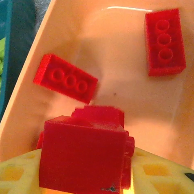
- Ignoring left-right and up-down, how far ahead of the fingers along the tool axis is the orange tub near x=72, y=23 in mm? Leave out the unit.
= 135
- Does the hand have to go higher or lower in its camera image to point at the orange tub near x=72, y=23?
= up
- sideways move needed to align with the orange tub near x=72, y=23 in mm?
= left: 11
